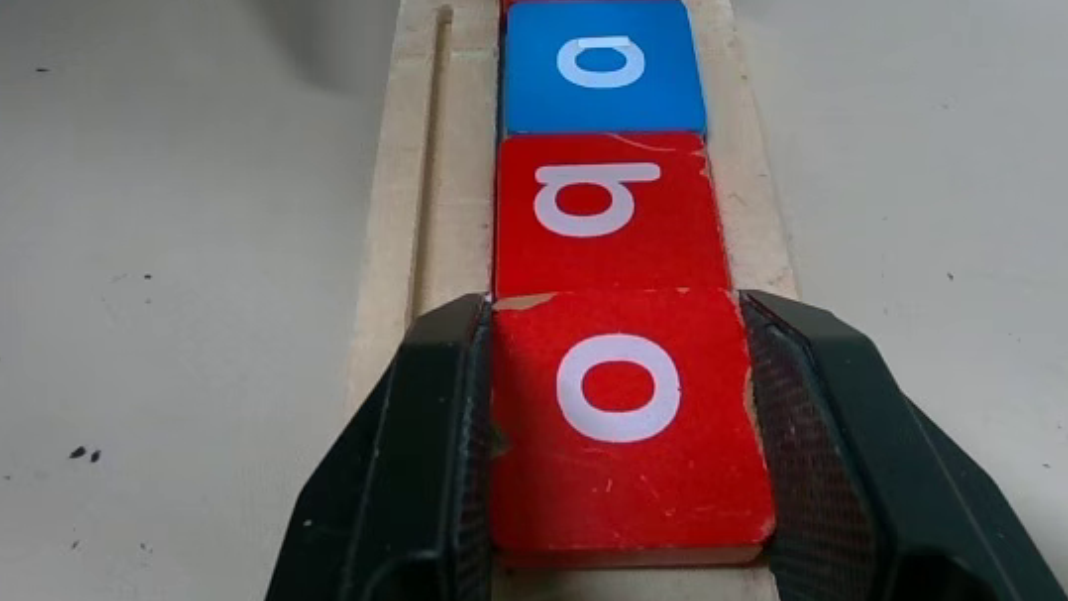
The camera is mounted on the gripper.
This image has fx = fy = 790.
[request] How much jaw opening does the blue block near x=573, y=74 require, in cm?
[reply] 3.0 centimeters.
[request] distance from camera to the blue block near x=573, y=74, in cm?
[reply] 12.3 centimeters.
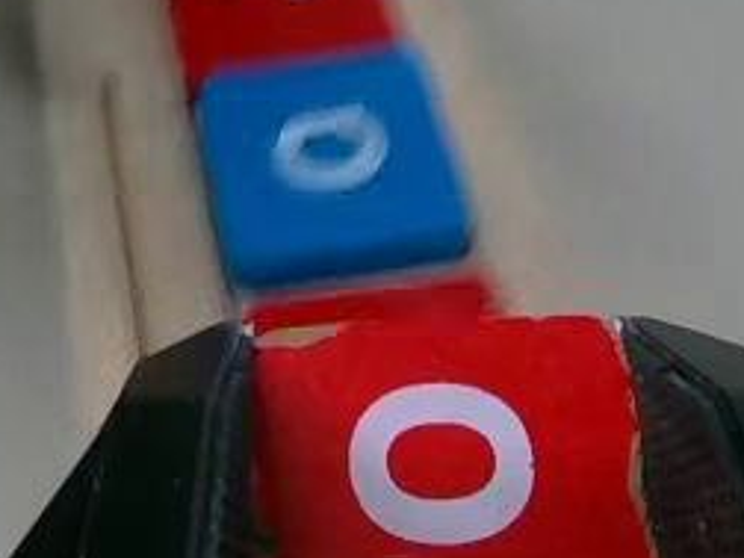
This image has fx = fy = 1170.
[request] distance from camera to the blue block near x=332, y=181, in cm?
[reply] 13.9 centimeters.
